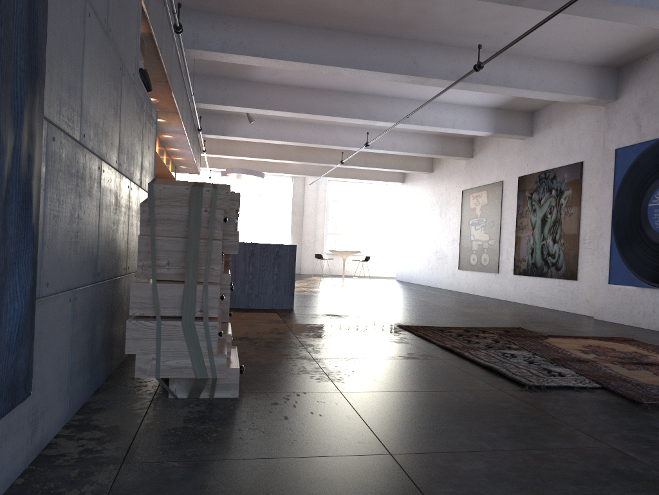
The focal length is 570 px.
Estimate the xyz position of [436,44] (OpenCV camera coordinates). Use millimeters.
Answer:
(1203, -3135, 8291)

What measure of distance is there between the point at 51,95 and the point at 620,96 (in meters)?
8.73

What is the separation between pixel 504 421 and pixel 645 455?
692 mm

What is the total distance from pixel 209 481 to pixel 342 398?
4.51 ft

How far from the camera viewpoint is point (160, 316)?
3173 millimetres

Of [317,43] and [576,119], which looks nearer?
[317,43]

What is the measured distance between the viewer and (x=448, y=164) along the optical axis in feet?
53.3

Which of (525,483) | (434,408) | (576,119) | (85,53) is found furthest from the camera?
(576,119)

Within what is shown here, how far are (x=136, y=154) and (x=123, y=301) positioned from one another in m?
1.14

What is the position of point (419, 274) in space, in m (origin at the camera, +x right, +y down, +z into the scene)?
(2.11, 0.46, 18.22)

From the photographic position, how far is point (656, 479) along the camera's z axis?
234cm

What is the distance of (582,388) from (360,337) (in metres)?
2.48

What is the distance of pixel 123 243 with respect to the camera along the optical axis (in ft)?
13.2

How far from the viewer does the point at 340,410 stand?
10.3 ft

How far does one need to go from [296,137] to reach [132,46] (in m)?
9.74

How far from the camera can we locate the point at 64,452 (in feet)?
7.64

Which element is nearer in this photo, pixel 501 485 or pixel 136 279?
pixel 501 485

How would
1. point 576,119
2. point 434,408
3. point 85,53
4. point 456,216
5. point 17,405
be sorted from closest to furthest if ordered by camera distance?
point 17,405 < point 85,53 < point 434,408 < point 576,119 < point 456,216

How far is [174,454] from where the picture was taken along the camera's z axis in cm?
236

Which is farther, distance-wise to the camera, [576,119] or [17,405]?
[576,119]

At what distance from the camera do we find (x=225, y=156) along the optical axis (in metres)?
16.2

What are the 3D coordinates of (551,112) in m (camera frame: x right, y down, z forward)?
(3.87, -2.88, 11.16)

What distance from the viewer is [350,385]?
148 inches
